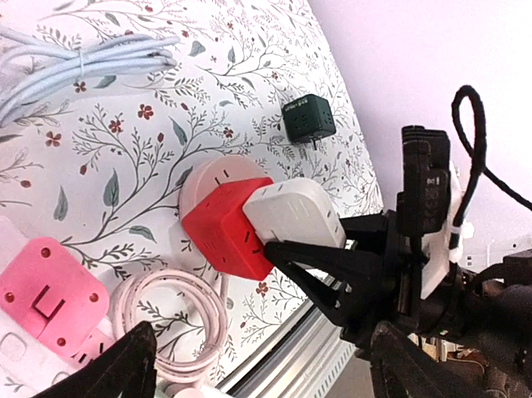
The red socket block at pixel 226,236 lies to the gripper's left.
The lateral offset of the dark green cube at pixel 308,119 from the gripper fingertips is 2.4 inches to the right.
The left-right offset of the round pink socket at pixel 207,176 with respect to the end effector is 2.0 inches to the left.
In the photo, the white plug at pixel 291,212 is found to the right of the gripper.
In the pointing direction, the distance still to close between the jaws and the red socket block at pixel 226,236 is 3.9 inches.
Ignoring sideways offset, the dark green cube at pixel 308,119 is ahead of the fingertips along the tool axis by 13.0 inches.
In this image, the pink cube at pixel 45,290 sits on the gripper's left.
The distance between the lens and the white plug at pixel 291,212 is 6.6 inches.
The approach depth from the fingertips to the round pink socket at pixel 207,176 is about 6.6 inches.
